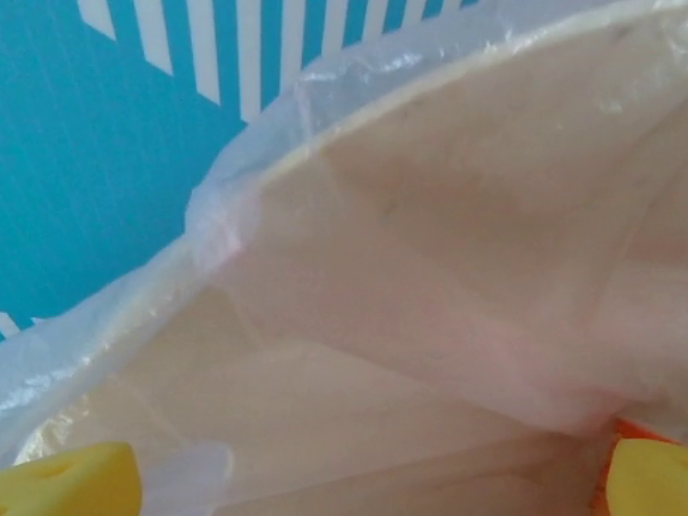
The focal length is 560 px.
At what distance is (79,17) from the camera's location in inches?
3.73

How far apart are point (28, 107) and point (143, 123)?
20 mm

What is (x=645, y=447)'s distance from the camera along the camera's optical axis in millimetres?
81

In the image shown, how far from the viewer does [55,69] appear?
0.10 m

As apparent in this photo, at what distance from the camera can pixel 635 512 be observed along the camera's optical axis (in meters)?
0.08

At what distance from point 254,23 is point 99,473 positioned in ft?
0.27

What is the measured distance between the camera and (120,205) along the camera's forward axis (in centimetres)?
13.3

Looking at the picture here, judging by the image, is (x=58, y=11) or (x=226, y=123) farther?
(x=226, y=123)

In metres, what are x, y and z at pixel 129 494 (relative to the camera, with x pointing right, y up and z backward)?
(-0.035, -0.039, -0.092)

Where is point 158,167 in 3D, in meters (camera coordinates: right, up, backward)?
(-0.042, 0.021, -0.127)

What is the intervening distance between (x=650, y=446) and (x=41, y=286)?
0.14 meters

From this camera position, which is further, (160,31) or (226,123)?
(226,123)

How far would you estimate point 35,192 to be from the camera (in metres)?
0.12

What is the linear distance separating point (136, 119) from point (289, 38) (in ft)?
0.12

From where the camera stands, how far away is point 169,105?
11.5cm

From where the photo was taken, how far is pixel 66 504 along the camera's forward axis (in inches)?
2.91

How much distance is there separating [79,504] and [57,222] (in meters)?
0.07

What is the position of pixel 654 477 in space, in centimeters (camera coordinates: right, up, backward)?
(4.5, -3.2, -7.8)

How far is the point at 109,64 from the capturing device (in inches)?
4.07

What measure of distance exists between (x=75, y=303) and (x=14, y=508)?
0.320ft
